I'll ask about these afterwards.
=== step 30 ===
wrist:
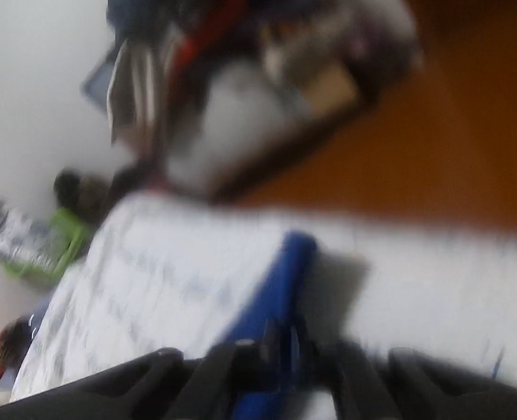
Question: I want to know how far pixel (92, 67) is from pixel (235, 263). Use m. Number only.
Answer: 2.02

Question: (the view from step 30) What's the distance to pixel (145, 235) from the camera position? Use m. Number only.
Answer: 0.51

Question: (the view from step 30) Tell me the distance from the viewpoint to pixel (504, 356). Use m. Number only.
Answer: 0.10

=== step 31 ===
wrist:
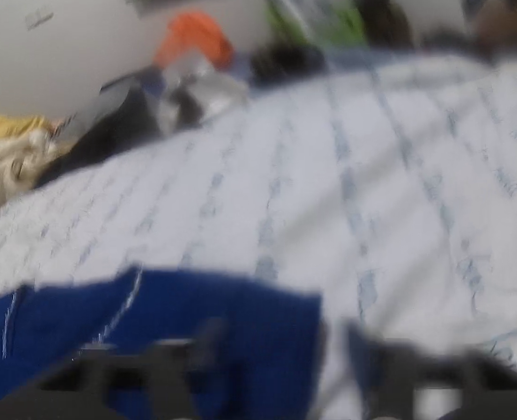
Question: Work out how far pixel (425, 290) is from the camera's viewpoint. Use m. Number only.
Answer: 0.17

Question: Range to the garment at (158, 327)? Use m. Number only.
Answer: 0.20

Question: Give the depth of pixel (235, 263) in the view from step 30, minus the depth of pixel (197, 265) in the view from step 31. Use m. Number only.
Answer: 0.04

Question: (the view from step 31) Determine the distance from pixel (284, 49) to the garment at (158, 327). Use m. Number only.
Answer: 0.77

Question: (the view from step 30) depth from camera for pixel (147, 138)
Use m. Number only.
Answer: 1.31

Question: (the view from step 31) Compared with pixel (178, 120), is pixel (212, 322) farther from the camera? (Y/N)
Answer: N

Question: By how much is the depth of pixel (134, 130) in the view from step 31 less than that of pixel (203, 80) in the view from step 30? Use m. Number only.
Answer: 0.64

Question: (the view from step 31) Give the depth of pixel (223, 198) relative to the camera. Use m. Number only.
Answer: 0.32

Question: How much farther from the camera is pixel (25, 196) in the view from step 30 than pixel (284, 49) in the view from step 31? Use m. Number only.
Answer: 1.49

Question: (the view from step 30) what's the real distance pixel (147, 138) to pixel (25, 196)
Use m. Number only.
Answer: 1.69

